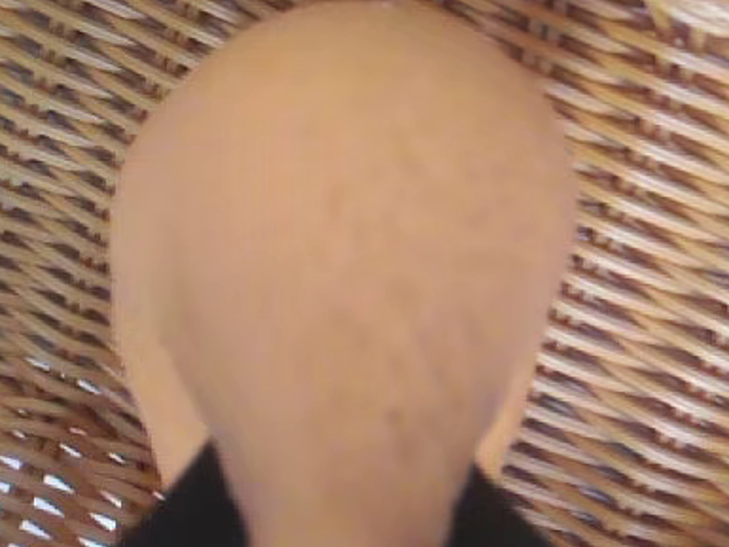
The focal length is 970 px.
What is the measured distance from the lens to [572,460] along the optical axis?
191 millimetres

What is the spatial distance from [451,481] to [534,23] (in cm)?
9.7

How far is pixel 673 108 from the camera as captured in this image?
0.17 m

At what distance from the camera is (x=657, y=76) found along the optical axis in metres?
0.16

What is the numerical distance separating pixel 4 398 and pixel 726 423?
14.2 centimetres

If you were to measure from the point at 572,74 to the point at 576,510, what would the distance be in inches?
3.31

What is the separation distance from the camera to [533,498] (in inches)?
7.64

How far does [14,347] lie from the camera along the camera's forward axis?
0.20m

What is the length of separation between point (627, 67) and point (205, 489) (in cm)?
11.0

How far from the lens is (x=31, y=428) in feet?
0.65

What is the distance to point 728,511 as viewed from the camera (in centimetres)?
18.9

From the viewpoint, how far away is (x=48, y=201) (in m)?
0.19

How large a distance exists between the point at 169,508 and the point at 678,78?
0.386ft

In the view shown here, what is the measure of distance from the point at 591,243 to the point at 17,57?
11.3cm

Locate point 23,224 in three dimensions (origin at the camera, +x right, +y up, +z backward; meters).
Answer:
(-0.069, 0.010, -0.192)

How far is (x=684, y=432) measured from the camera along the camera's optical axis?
0.18 metres

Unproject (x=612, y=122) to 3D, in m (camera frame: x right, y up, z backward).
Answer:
(0.043, 0.026, -0.168)

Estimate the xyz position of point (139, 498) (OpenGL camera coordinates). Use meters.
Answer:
(-0.046, -0.045, -0.197)
